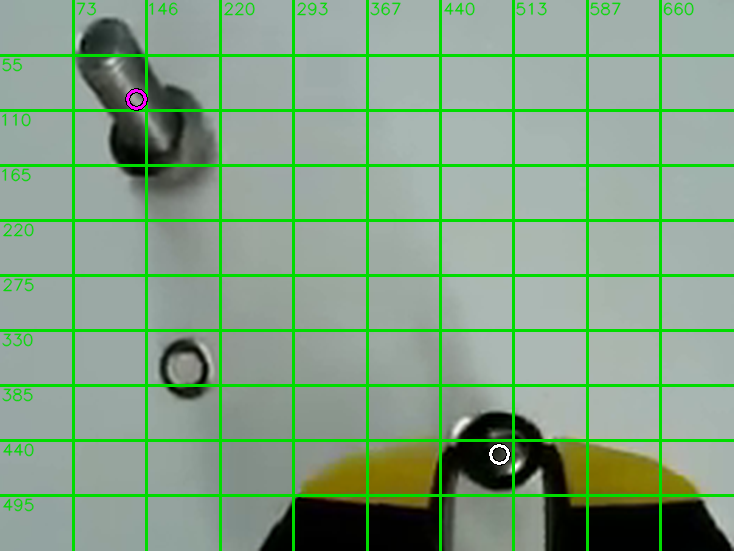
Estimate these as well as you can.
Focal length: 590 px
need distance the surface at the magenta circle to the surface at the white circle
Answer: approximately 5.4 inches
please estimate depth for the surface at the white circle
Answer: approximately 4.9 inches
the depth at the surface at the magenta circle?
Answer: approximately 6.4 inches
